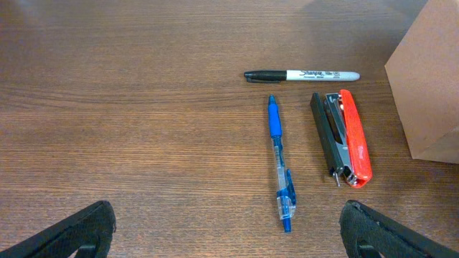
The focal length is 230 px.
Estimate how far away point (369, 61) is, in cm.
29.9
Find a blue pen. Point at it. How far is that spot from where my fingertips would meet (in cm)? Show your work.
Where the fingertips would meet: at (227, 211), depth: about 9.5 cm
Blue pen: at (285, 190), depth: about 20.1 cm
Forward = object depth - fingertip depth = 20.1 - 9.5 = 10.6 cm
Right of the fingertips: about 4.9 cm
Down from the fingertips: about 1.9 cm
Total distance = sqrt(forward^2 + right^2 + down^2) = sqrt(10.6^2 + 4.9^2 + 1.9^2) = 11.8 cm
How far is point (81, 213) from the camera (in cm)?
7.9
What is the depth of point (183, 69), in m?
0.305
